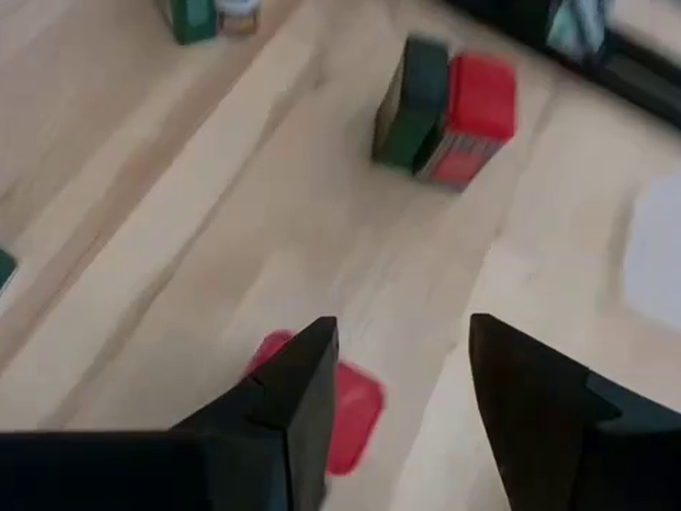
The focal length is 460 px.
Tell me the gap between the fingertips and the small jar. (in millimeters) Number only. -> 344
